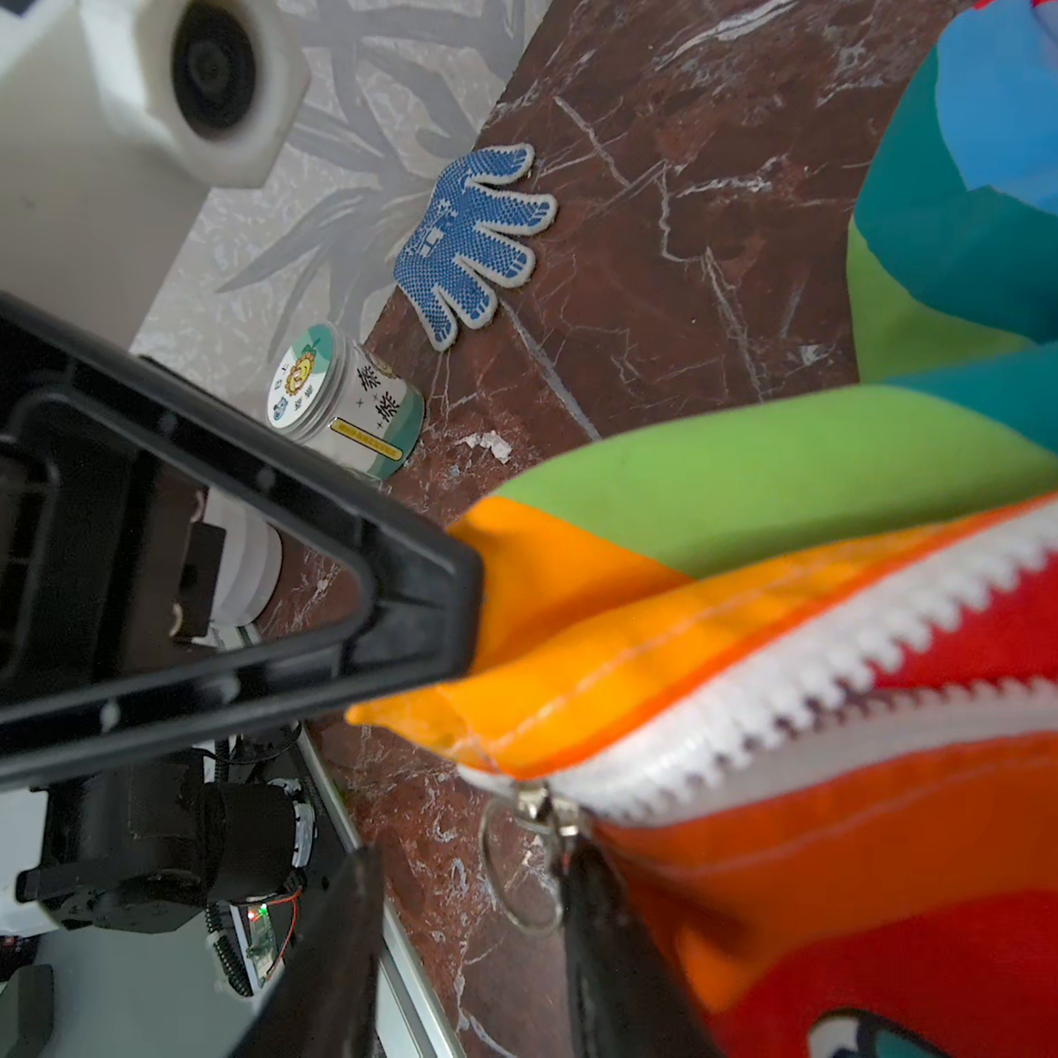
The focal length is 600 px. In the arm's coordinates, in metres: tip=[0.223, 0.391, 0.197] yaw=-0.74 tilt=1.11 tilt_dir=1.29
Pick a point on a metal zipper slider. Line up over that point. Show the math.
Metal zipper slider: pixel (555, 817)
Spot straight below the gripper: (802, 857)
Offset right in the image ≈ 0.022 m (as if seen from straight overhead; perspective puts the point's pixel left of the landing spot)
Offset up in the image ≈ 0.006 m
Image right, in the arm's axes = (cos(yaw), sin(yaw)) = (cos(-0.74), sin(-0.74)) = (0.738, -0.674)
Image up, in the arm's axes = (-sin(yaw), cos(yaw)) = (0.674, 0.738)
Move = offset right × image right + offset up × image up = 0.022 × (0.738, -0.674) + 0.006 × (0.674, 0.738) = (0.020, -0.010) m
Goal = tip + move = (0.223, 0.391) + (0.020, -0.010) = (0.243, 0.381) m
Distance to move = √(0.020² + (-0.010)²) = 0.022 m
Already lined up (within 0.02 m)? 0.022 ≥ 0.02, so no
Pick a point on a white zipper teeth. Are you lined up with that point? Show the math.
White zipper teeth: pixel (796, 681)
Spot straight below the gripper: (802, 857)
Offset right in the image ≈ 0.056 m
Offset up in the image ≈ 0.017 m
Image right, in the arm's axes = (cos(yaw), sin(yaw)) = (cos(-0.74), sin(-0.74)) = (0.738, -0.674)
Image up, in the arm's axes = (-sin(yaw), cos(yaw)) = (0.674, 0.738)
Move = offset right × image right + offset up × image up = 0.056 × (0.738, -0.674) + 0.017 × (0.674, 0.738) = (0.053, -0.025) m
Goal = tip + move = (0.223, 0.391) + (0.053, -0.025) = (0.276, 0.366) m
Distance to move = √(0.053² + (-0.025)²) = 0.059 m
Lined up (within 0.02 m)? 0.059 ≥ 0.02, so no
